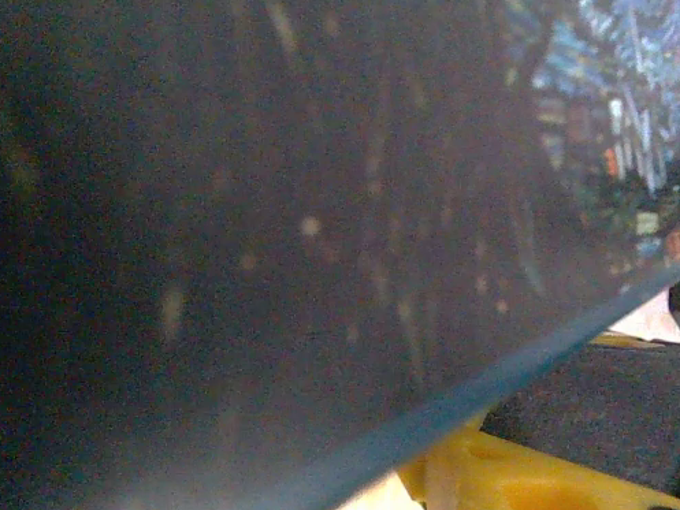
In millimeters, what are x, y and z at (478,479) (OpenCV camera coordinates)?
(18, 30, 72)

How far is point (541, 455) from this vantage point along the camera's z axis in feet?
0.261

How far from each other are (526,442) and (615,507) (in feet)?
0.102

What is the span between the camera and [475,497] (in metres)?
0.068

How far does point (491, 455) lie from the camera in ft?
0.256

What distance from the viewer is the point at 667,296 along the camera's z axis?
34.5cm

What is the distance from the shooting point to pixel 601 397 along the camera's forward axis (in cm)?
9.4

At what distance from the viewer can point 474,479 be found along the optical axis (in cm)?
7.2

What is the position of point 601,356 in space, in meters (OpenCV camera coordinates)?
(0.046, 0.018, 0.096)

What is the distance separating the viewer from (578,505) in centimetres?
7.0

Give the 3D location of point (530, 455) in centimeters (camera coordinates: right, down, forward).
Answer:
(2.7, 2.9, 7.7)

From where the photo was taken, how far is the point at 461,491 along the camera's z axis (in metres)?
0.072

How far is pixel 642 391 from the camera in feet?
0.304
